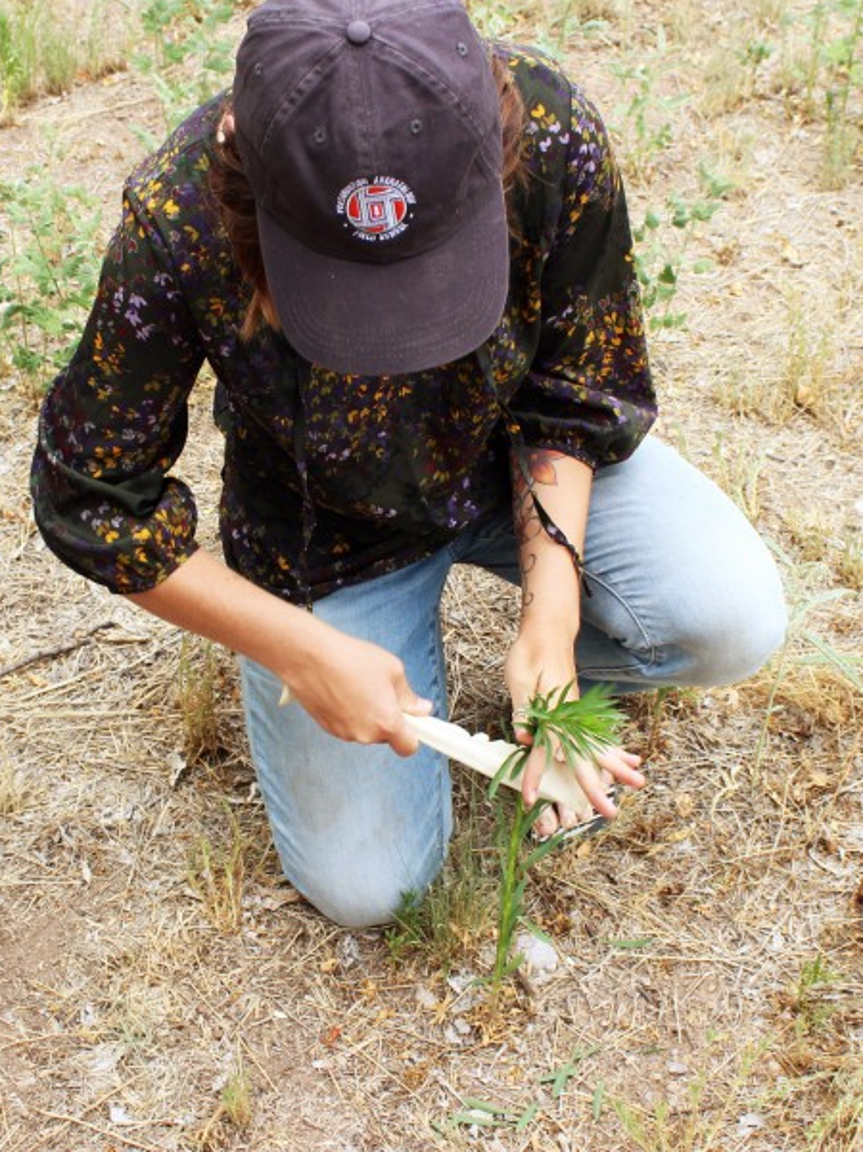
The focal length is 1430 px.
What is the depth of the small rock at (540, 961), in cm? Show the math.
Edge pixels: (535, 934), (535, 983)
True size: about 7.3 cm
Size in pixels = 983 - 934 = 49 px
Depth = focal length * true size / size in pixels = 1430 * 7.3 / 49 = 213.0 cm
